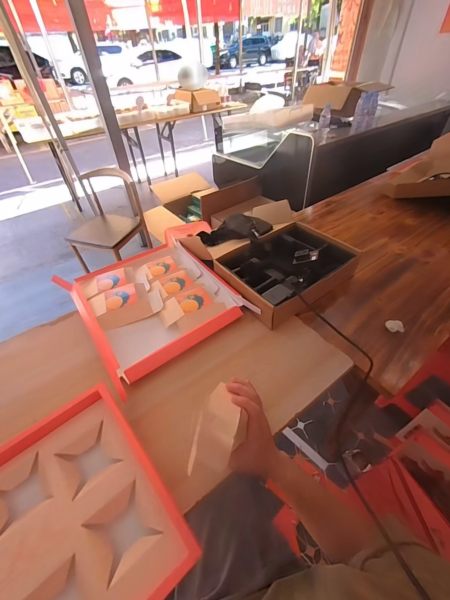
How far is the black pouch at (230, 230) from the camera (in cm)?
99.9
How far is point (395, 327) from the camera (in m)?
0.665
